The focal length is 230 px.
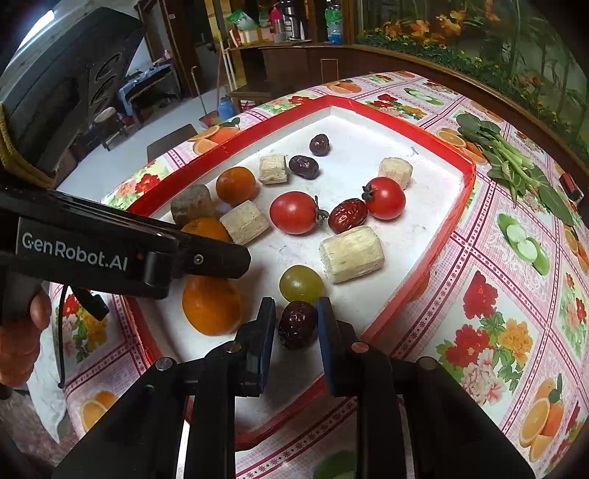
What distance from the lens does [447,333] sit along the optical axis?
0.113m

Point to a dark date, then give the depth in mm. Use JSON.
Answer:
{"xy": [297, 324], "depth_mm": 109}

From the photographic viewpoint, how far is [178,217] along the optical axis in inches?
6.03

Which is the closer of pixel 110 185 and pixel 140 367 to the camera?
pixel 140 367

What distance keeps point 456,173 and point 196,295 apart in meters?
0.252

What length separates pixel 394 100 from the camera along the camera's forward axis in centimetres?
30.0

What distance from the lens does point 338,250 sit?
0.126m

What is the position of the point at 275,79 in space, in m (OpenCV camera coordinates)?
(-0.115, -1.150, 1.264)

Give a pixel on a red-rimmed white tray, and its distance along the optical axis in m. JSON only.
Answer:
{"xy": [468, 184], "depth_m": 0.147}

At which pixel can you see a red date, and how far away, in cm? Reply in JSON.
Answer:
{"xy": [348, 216], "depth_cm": 14.8}

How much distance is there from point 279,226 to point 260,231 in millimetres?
14

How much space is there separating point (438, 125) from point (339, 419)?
0.372 m

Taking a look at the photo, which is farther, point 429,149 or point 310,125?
point 310,125

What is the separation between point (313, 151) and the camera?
211 millimetres

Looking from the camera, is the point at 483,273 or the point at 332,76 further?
the point at 332,76

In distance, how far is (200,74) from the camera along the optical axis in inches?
100.04

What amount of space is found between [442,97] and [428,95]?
0.037 meters

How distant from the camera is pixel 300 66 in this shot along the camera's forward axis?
1057 mm

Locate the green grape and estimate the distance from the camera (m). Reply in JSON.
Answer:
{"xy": [301, 284], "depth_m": 0.123}

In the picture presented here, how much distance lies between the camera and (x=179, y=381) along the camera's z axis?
0.061 m

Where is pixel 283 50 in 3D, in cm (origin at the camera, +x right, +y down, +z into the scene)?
(-5.5, -121.5, 102.0)
